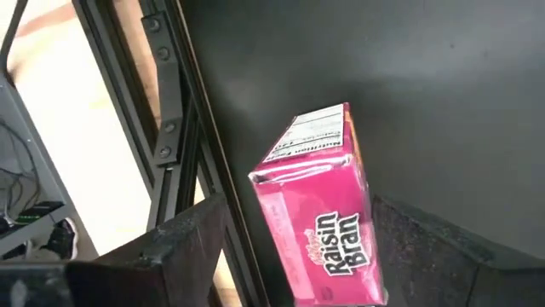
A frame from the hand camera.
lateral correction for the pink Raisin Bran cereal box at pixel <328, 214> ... Right
